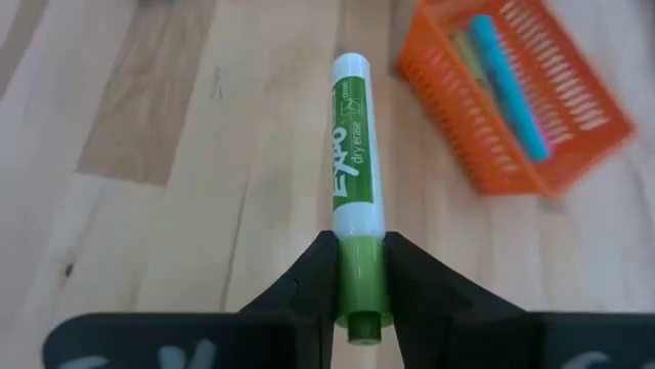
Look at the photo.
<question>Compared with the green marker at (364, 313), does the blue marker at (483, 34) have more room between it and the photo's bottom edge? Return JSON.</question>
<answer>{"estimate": "yes"}</answer>
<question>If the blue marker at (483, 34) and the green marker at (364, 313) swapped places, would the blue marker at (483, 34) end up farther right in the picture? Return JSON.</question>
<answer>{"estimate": "no"}</answer>
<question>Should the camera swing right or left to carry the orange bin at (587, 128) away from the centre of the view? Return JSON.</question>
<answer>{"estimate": "left"}</answer>
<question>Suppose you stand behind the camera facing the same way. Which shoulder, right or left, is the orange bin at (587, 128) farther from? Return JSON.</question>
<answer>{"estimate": "left"}</answer>
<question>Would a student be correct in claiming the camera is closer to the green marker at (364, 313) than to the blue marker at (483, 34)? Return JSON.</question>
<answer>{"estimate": "yes"}</answer>
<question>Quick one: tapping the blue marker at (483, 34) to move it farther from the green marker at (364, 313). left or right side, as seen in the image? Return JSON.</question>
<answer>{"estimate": "left"}</answer>
